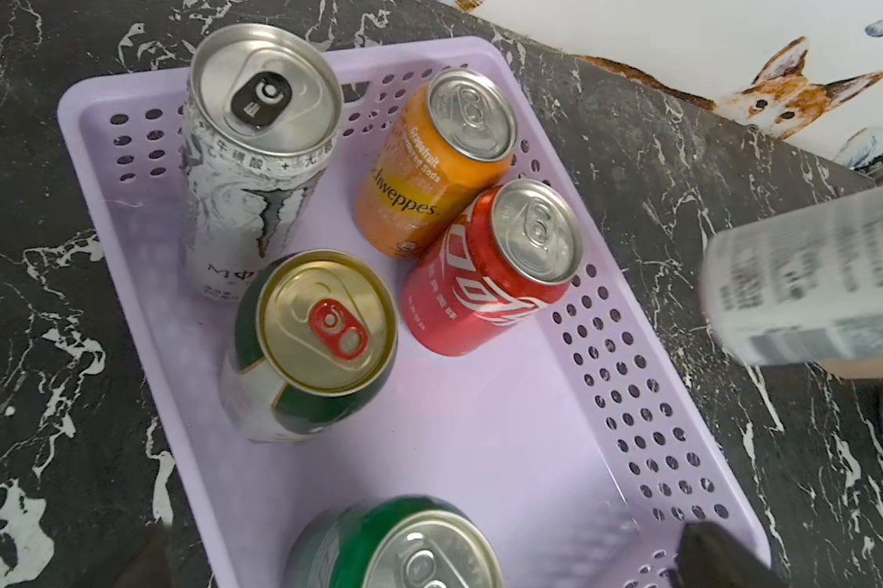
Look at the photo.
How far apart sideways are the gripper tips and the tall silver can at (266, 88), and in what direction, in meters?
0.061 meters left

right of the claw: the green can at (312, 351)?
no

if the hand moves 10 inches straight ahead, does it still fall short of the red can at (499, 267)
no

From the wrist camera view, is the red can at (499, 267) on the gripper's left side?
no

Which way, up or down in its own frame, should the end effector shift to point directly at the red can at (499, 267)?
down

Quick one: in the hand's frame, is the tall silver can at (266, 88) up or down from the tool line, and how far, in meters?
0.052 meters up

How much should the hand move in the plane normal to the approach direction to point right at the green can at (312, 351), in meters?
0.045 meters left / 0.030 meters down

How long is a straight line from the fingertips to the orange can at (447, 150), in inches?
7.7 inches

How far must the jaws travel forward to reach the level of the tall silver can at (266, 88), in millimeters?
134 millimeters

